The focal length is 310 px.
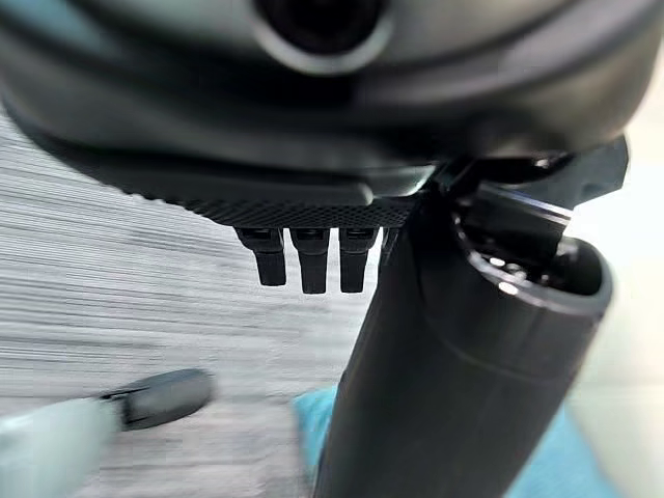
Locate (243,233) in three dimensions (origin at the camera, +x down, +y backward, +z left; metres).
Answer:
(-0.010, -0.117, 0.038)

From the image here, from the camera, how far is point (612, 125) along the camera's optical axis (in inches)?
2.22

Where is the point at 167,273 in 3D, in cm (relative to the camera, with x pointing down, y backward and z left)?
(2.2, -57.1, 32.5)

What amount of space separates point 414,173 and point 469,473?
0.232 ft

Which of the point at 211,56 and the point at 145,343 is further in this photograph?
the point at 145,343

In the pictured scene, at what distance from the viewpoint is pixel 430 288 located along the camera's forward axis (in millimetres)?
67

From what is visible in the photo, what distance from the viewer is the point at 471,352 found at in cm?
6.6

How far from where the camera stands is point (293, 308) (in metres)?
0.625

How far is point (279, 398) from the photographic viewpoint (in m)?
0.575

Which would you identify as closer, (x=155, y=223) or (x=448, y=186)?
(x=448, y=186)

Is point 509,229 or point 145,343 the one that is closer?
point 509,229

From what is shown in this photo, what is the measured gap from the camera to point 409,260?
0.071 metres

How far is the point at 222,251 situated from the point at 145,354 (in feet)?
0.708

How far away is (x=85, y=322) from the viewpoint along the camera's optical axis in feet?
1.690

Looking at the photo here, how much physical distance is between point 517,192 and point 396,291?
0.033 m

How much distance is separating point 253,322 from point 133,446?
0.260m

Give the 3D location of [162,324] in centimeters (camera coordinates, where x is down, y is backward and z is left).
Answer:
(11.0, -54.9, 32.1)

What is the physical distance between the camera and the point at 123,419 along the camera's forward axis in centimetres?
48.6

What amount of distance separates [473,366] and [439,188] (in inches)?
1.51

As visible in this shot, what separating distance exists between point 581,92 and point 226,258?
0.622m

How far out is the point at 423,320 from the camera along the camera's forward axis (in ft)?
0.231
